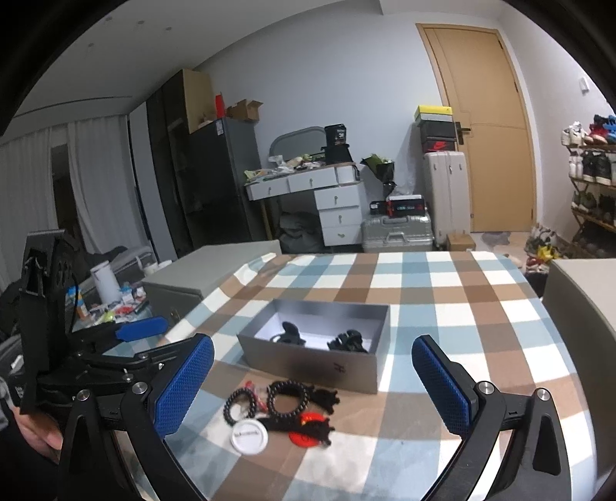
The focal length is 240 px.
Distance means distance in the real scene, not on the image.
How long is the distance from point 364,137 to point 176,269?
1895mm

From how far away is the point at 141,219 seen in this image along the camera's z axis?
2.598 m

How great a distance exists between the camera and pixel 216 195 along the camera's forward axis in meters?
2.079

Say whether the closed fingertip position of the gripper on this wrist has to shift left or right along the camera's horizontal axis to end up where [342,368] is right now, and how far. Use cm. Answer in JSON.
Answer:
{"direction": "right", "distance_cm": 2.9}

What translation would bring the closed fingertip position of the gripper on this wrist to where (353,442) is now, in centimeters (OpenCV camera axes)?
(3.7, 13.6, 5.6)

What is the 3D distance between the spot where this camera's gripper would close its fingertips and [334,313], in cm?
20.7

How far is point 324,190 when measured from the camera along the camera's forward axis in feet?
5.751

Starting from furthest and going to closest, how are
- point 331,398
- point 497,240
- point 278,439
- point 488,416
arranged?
point 497,240 > point 331,398 > point 278,439 > point 488,416

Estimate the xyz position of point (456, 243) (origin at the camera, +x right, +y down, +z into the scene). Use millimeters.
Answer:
(884, -146, 1290)

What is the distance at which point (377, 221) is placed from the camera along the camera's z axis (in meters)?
1.480

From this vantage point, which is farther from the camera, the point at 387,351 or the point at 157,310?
the point at 157,310

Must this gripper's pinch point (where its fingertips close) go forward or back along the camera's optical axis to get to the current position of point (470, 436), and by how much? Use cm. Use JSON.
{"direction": "back", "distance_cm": 8.6}

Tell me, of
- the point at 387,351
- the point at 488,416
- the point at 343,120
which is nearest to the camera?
the point at 488,416

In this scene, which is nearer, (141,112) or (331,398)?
(331,398)

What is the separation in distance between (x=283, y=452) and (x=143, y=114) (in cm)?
356.4

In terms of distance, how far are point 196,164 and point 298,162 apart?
3.500 feet

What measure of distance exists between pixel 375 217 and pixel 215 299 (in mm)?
1240

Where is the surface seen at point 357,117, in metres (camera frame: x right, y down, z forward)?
(0.393, -1.352, 1.820)

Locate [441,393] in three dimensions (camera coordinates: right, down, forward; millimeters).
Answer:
(50, 49, 74)

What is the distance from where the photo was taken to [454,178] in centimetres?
134.6

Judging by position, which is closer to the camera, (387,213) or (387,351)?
(387,351)

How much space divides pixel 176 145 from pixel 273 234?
1.554 m

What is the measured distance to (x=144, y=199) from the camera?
8.167 ft

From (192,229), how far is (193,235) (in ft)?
0.243

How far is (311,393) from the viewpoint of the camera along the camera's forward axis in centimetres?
24.5

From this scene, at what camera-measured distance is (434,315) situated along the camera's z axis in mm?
345

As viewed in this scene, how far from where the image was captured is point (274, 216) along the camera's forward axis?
2.258m
